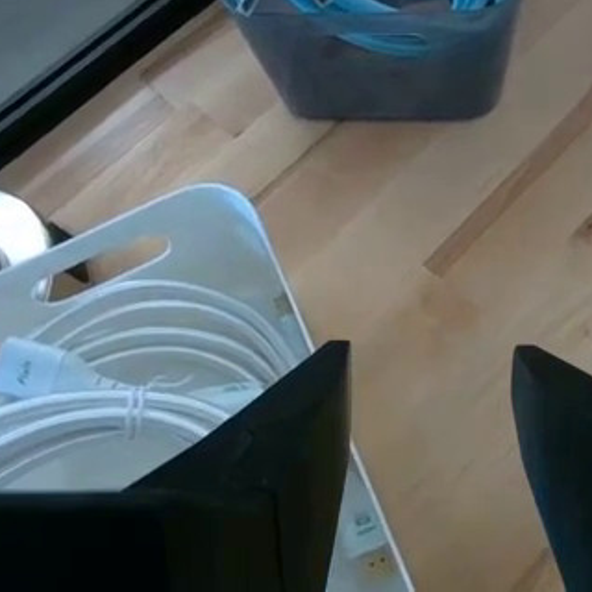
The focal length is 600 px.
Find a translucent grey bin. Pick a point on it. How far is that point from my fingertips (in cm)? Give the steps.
Where the fingertips would meet: at (432, 369), depth ≈ 11.0 cm
Translucent grey bin: at (341, 82), depth ≈ 29.8 cm
Ahead = object depth - fingertip depth = 29.8 - 11.0 = 18.8 cm
Right of the fingertips ≈ -2.8 cm
Down from the fingertips ≈ -11.0 cm
Straight-line distance = √(ahead² + right² + down²) = √(18.8² + (-2.8)² + (-11.0)²) = 22.0 cm
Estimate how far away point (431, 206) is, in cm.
30.3
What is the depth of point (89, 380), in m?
0.21
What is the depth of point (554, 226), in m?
0.29
